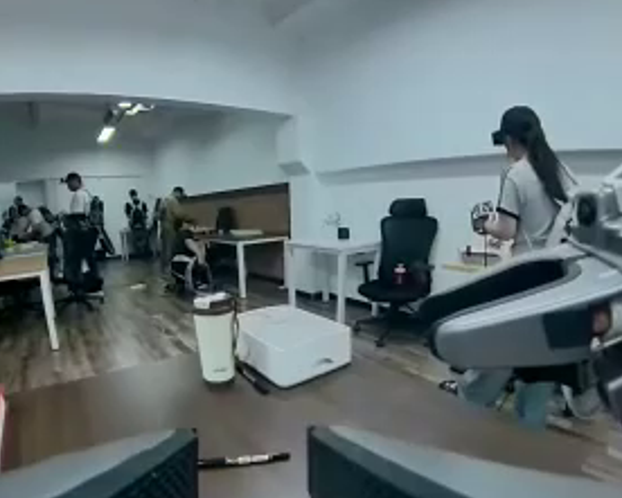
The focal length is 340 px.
Of the tabletop at <98, 404> and the black pen at <246, 460>, which has the smaller depth?
(1) the tabletop (2) the black pen
(2) the black pen
Of the surface at <217, 260> and the surface at <305, 161>, which has the smaller depth?
(1) the surface at <305, 161> (2) the surface at <217, 260>
(1) the surface at <305, 161>
Of the surface at <566, 161> and the surface at <436, 154>, which has the smaller depth?
(1) the surface at <436, 154> (2) the surface at <566, 161>
(2) the surface at <566, 161>
Of the surface at <298, 34> and the surface at <393, 21>, which has the smaller depth?
(1) the surface at <393, 21> (2) the surface at <298, 34>
(1) the surface at <393, 21>
how far is it the surface at <436, 154> to the tabletop at <98, 404>
(1) 4.65m (2) 2.91m
(2) 2.91m
What's the distance to the surface at <411, 325> from the camera position?
(1) 1.92m (2) 8.62m (3) 5.22m (4) 3.16m
(4) 3.16m
